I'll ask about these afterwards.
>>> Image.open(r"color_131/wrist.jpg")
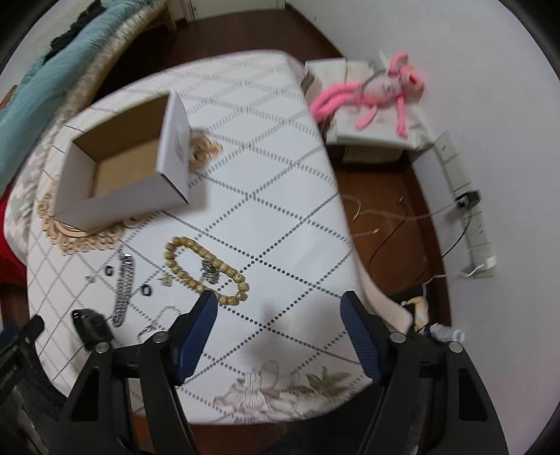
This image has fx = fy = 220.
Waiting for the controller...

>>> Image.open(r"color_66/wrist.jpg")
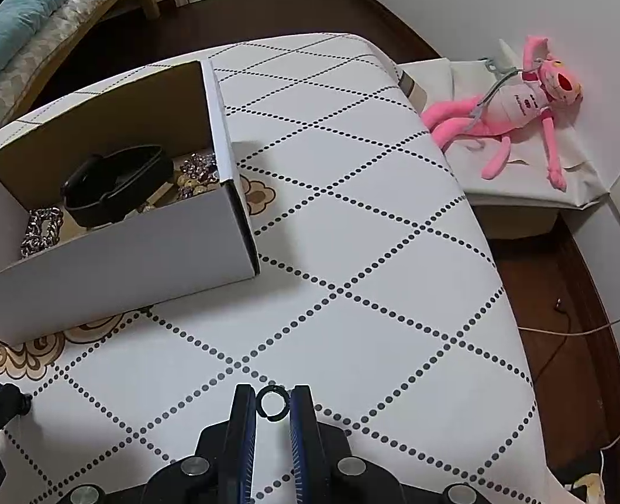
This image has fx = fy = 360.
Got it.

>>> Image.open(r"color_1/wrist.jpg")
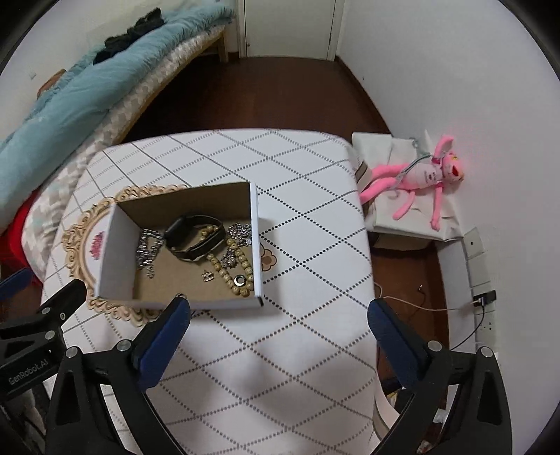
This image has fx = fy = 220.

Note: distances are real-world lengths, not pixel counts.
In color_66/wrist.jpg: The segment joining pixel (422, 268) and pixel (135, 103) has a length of nineteen centimetres.
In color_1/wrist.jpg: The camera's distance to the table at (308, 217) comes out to twenty-eight centimetres.
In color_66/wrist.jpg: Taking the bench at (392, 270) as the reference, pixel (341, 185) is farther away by three centimetres.
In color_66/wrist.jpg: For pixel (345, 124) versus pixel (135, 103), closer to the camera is pixel (135, 103).
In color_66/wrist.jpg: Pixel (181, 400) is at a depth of fifteen centimetres.
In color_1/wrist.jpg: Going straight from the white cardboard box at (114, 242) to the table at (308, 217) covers twenty-five centimetres.
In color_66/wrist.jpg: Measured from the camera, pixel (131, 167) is twenty-two centimetres away.
